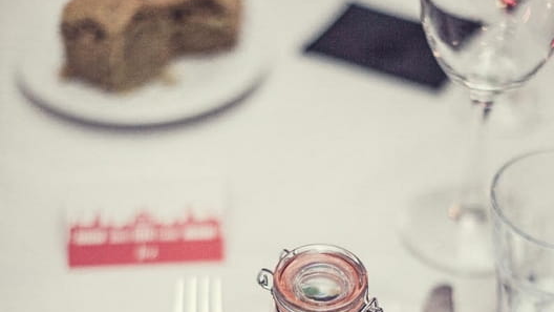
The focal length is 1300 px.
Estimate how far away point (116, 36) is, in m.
0.784
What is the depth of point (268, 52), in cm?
85.6
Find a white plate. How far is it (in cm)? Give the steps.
Position in the image: (154, 97)
Edges: (24, 90), (263, 76)
Size in the image = √((263 - 24)² + (90 - 76)²) = 239 px
Real size ≈ 15.1 cm
Distance from the camera = focal length · real size / size in the image = 1300 · 15.1 / 239 = 82.1 cm
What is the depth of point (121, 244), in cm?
72.2
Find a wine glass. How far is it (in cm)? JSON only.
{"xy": [487, 39], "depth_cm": 70.0}
